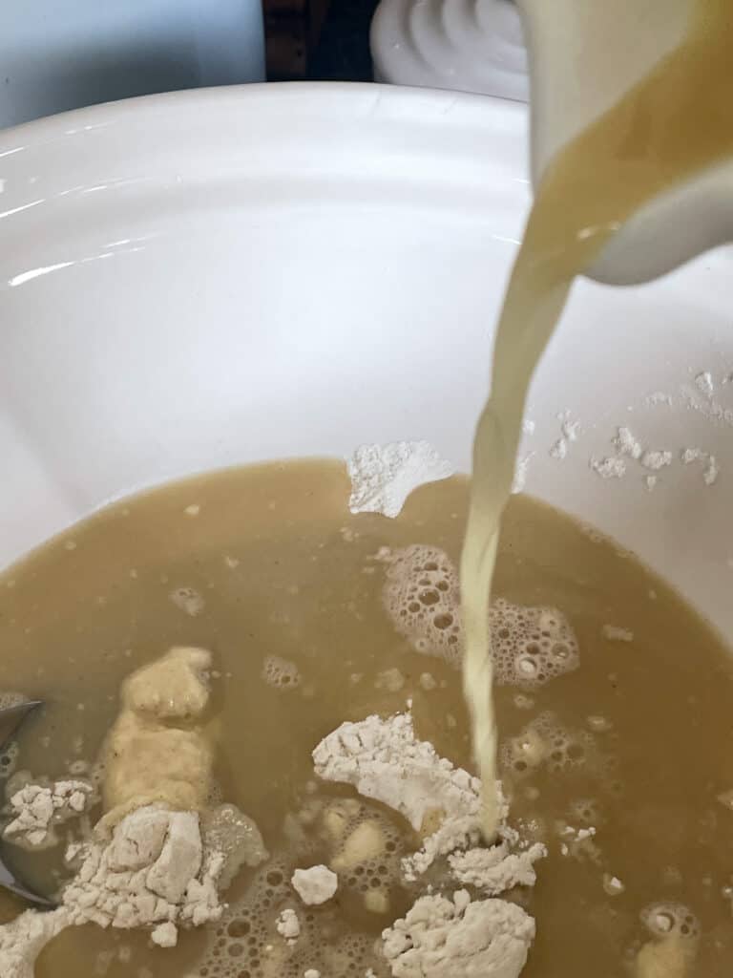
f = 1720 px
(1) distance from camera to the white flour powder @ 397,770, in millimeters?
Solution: 425 millimeters
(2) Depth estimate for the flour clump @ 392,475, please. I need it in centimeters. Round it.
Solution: 49 centimeters
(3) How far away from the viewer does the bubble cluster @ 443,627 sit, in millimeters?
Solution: 460 millimeters
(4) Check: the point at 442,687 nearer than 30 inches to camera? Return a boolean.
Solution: True
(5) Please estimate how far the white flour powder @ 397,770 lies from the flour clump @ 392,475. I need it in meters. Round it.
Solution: 0.10 meters
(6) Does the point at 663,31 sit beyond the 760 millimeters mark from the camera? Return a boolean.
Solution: False
